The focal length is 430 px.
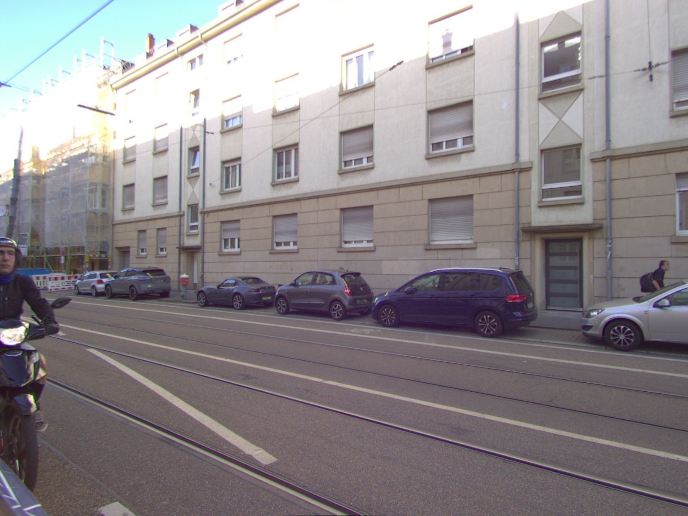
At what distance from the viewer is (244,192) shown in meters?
22.1

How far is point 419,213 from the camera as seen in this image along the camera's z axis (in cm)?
1592

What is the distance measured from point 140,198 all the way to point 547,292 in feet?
83.8

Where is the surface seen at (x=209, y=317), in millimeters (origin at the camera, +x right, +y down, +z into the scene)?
(-4278, 1852, 13608)

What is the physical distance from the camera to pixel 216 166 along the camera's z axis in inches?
929

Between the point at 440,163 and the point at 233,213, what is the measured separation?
1175 cm

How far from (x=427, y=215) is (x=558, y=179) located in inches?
209

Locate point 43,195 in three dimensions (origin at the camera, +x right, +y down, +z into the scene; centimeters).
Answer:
(-2817, -568, 3972)

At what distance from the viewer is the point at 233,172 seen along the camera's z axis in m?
23.6

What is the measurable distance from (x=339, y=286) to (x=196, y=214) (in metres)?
16.3

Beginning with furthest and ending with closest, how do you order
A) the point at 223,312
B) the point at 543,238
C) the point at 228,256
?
the point at 228,256 > the point at 223,312 > the point at 543,238

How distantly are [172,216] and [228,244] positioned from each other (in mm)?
4936

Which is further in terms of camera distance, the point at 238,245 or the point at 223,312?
the point at 238,245

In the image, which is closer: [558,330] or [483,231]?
[558,330]

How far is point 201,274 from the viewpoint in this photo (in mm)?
24083

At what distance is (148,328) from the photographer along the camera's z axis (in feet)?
35.0

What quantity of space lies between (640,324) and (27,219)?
43.7 metres

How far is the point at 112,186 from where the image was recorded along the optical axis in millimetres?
30997

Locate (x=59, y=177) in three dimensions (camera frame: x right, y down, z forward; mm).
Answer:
(-21788, -5973, 32532)

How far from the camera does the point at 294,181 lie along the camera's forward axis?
1979cm

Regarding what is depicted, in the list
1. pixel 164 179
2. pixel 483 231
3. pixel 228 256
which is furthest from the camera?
pixel 164 179

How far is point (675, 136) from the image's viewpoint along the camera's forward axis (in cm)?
1145

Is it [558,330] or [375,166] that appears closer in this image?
[558,330]
